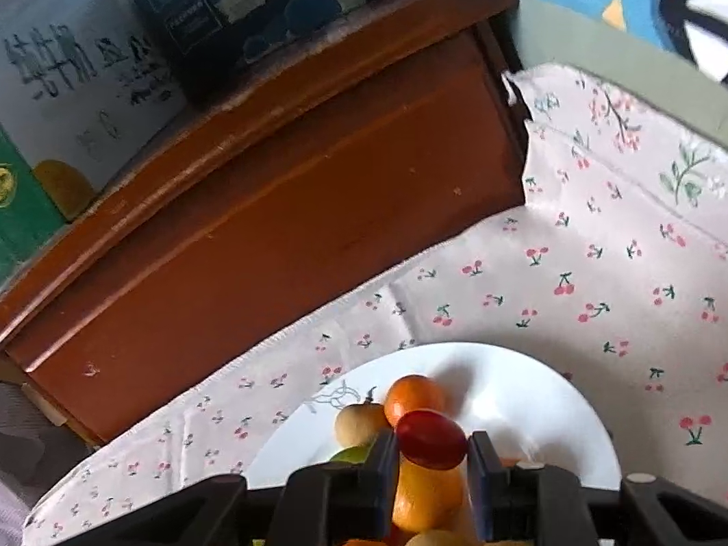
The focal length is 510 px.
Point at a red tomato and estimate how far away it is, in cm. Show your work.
Pixel: (431, 438)
Edges: (418, 464), (443, 414)
Size in pixels = √((443 − 418)² + (464 − 414)²) = 56 px
Real size ≈ 1.6 cm
Distance from the camera = focal length × real size ÷ size in pixels = 510 × 1.6 ÷ 56 = 14.6 cm
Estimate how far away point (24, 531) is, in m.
0.36
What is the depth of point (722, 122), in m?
0.15
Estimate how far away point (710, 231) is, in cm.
19.3
